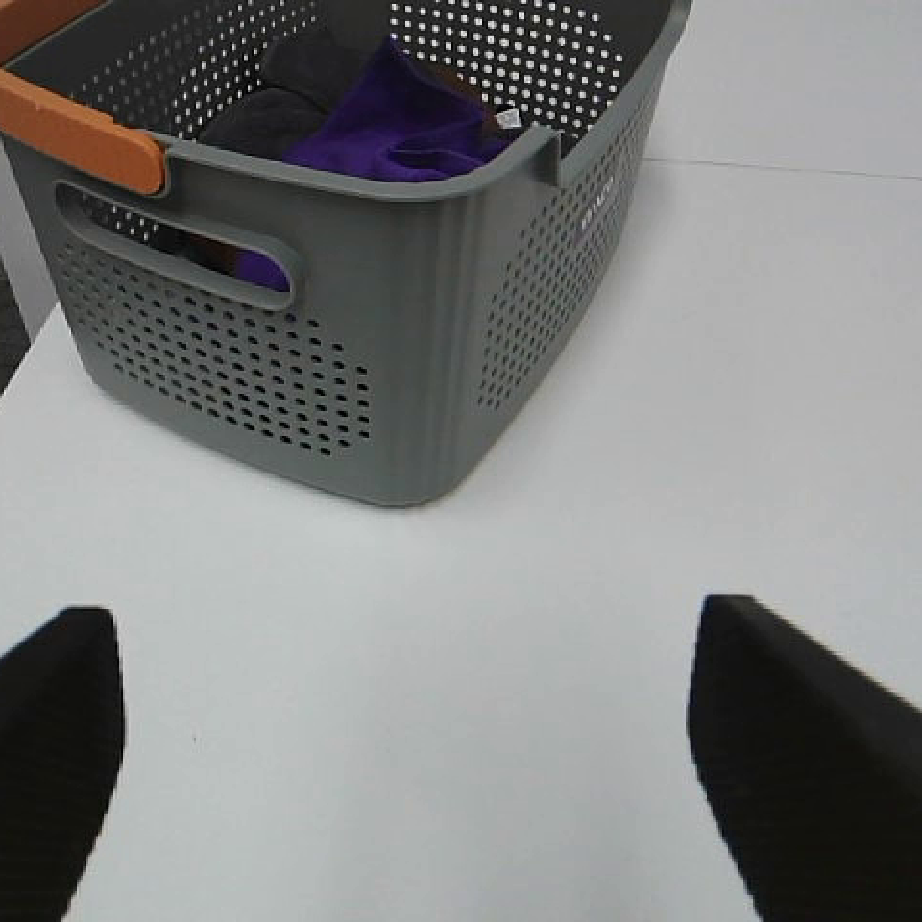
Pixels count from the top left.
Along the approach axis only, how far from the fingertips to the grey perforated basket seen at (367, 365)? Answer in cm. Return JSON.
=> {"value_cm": 27.1}
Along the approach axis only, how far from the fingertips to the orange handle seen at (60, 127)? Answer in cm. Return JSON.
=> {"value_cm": 27.1}
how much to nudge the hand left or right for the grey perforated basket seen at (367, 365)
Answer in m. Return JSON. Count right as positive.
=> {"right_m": -0.010}
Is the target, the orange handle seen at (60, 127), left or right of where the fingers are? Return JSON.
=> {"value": "left"}
